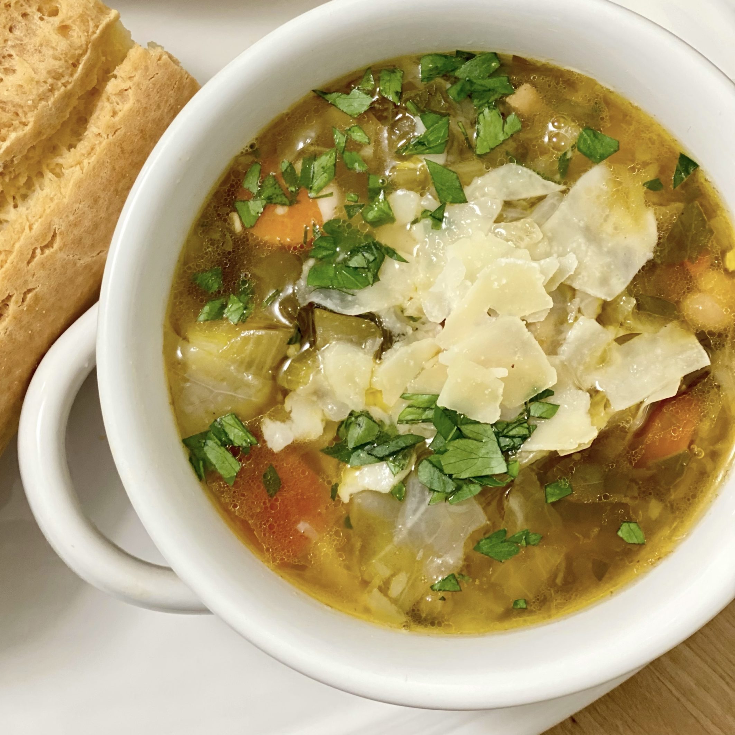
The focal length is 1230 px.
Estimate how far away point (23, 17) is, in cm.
26.1
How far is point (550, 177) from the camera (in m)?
0.244
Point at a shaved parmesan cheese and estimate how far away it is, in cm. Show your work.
Pixel: (603, 231)
Opposite edges: (601, 164), (605, 298)
Span in pixels = √((605 - 601)² + (298 - 164)²) = 134 px
Real span ≈ 2.6 cm
Depth = focal length × real span / span in pixels = 1230 × 2.6 / 134 = 23.9 cm
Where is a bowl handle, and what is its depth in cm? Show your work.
Pixel: (60, 486)
Opposite edges: (39, 366), (129, 602)
Span in pixels = √((129 - 39)² + (602 - 366)²) = 253 px
Real span ≈ 5.0 cm
Depth = focal length × real span / span in pixels = 1230 × 5.0 / 253 = 24.3 cm
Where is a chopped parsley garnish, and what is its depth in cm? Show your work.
Pixel: (346, 258)
Opposite edges: (312, 258), (403, 257)
Span in pixels = √((403 - 312)² + (258 - 257)²) = 91 px
Real span ≈ 1.8 cm
Depth = focal length × real span / span in pixels = 1230 × 1.8 / 91 = 24.3 cm
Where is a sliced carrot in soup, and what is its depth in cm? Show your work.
Pixel: (282, 511)
Opposite edges: (242, 458), (312, 546)
Span in pixels = √((312 - 242)² + (546 - 458)²) = 112 px
Real span ≈ 2.3 cm
Depth = focal length × real span / span in pixels = 1230 × 2.3 / 112 = 25.3 cm
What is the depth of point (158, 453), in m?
0.239
